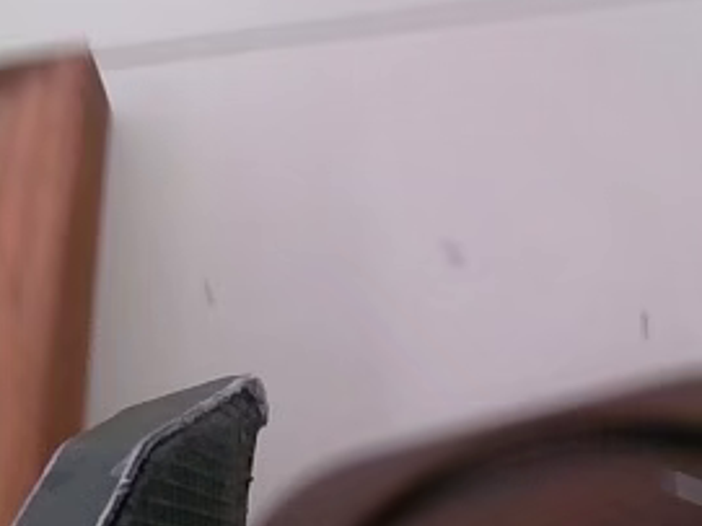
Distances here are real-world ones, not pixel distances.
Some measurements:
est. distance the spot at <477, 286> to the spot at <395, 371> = 24mm.
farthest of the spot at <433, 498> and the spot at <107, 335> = The spot at <107, 335>.
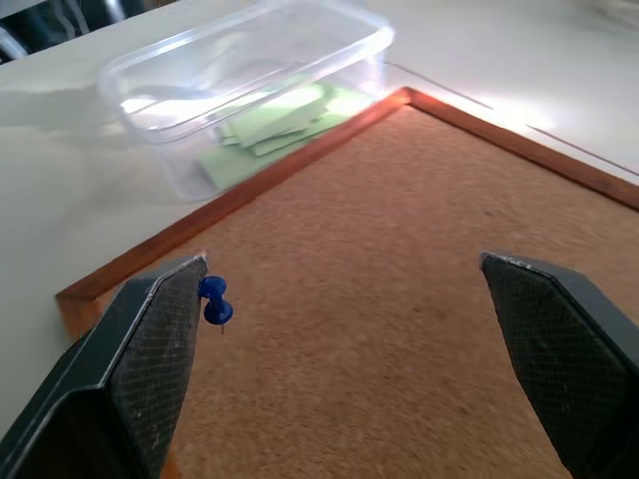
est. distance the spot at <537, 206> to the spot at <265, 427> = 185mm.
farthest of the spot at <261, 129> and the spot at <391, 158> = The spot at <261, 129>.
